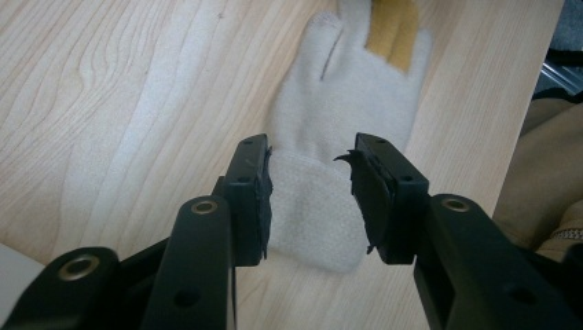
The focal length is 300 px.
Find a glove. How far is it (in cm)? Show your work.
Location: (347, 95)
Edge pixels: (290, 253), (367, 51)
Size in the image = √((367 - 290)² + (253 - 51)²) = 216 px
True size ≈ 14.3 cm
Distance = focal length · true size / size in the image = 300 · 14.3 / 216 = 19.9 cm
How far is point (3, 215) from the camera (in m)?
0.156
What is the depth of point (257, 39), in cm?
20.3
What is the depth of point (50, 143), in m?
0.167
